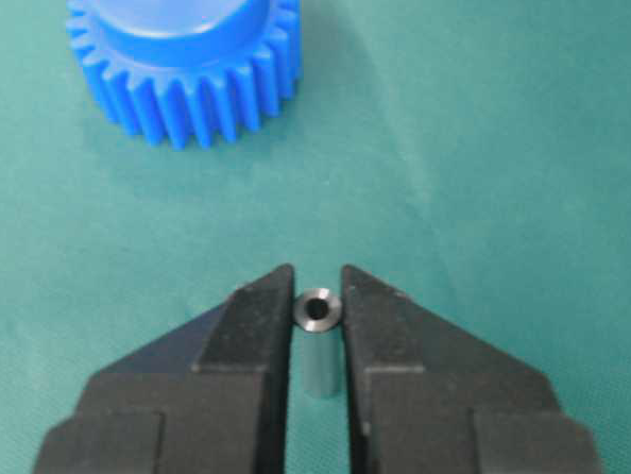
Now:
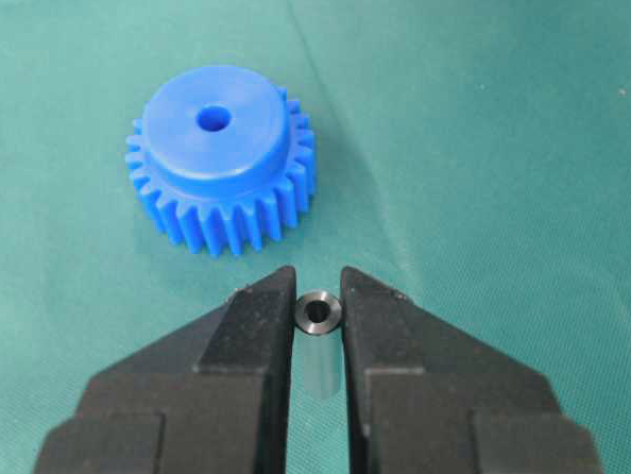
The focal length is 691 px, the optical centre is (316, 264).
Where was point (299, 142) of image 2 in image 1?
[280, 5]
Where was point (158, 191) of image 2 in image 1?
[105, 61]
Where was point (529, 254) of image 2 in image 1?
[560, 144]
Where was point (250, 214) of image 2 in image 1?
[219, 87]
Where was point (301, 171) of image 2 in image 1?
[283, 39]
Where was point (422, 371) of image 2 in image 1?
on the gripper
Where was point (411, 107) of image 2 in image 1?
out of view
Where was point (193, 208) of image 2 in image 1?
[149, 80]
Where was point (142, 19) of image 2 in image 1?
out of view
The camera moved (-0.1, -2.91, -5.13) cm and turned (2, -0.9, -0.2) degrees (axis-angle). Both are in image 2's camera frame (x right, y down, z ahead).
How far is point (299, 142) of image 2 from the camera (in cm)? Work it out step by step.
In image 1: (280, 5)
Lens distortion: small
Corrected for the turn = (280, 5) rotated by (-2, 0.9, 0.2) degrees = (292, 32)
Shift in y = 32 - 142 = -110 px
Pixels from centre = 32 - 264 = -232 px
Depth = (focal length × move down - pixels from centre × move ahead) / shift = (691 × (-2.91) - (-232) × (-5.13)) / (-110) = (-2010.81 - 1190.16) / (-110) = -3200.97 / (-110) = 29.1 cm
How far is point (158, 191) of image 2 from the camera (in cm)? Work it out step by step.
In image 1: (105, 61)
Lens distortion: small
Corrected for the turn = (105, 61) rotated by (-2, 0.9, 0.2) degrees = (119, 87)
Shift in y = 87 - 191 = -104 px
Pixels from centre = 87 - 264 = -177 px
Depth = (focal length × move down - pixels from centre × move ahead) / shift = (691 × (-2.91) - (-177) × (-5.13)) / (-104) = (-2010.81 - 908.01) / (-104) = -2918.82 / (-104) = 28.1 cm
